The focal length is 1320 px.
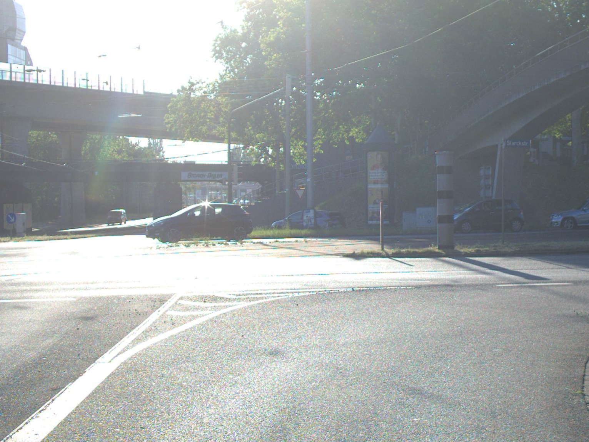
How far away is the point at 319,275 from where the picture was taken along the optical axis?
24.8 m

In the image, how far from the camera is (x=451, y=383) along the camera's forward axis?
35.9ft

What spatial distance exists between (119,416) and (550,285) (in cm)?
1446

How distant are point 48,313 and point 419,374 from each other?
24.3ft

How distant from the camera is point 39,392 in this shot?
1035 centimetres

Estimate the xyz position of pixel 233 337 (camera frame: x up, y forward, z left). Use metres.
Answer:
(-1.26, 14.37, 0.67)

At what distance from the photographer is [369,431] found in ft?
28.5

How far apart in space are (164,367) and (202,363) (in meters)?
0.38

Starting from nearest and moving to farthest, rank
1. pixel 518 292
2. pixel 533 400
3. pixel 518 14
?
1. pixel 533 400
2. pixel 518 292
3. pixel 518 14

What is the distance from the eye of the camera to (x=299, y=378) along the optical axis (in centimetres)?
1112

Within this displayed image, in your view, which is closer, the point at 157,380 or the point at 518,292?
the point at 157,380

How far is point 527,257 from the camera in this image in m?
31.3

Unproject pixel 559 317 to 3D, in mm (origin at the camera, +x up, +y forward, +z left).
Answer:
(-1231, 16814, -3384)

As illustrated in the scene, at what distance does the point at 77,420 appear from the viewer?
8897 mm

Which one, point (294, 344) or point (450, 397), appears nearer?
point (450, 397)

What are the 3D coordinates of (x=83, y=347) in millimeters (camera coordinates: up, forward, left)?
(-1268, 13393, 2139)

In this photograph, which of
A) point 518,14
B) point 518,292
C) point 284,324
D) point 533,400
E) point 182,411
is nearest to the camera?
point 182,411

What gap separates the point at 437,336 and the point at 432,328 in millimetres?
866

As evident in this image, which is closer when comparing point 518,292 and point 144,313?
point 144,313

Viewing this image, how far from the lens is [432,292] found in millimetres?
20843

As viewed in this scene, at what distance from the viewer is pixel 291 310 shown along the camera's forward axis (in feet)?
58.2

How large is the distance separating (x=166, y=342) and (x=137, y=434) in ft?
18.1

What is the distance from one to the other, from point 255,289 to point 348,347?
814 cm
